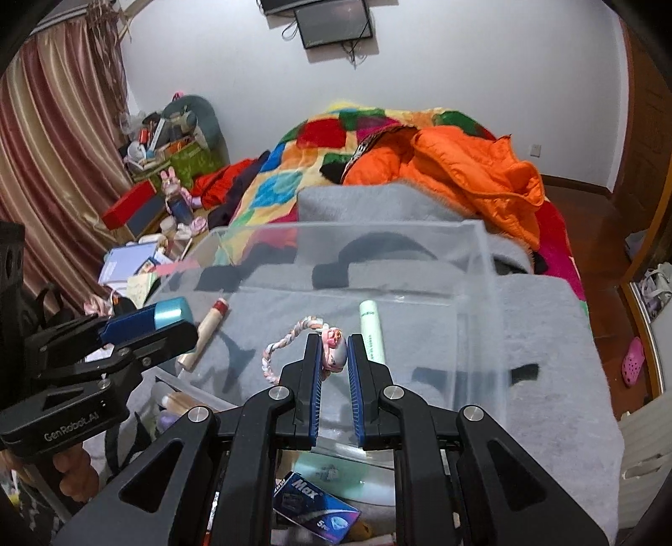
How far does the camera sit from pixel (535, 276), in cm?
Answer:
20.3 centimeters, roughly.
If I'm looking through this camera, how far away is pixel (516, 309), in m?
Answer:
It's about 0.181 meters away.
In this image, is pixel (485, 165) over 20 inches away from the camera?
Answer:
No.
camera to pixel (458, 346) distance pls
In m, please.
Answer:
Pixel (458, 346) sits about 0.178 meters away.
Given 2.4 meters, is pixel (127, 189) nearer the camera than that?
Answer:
Yes.
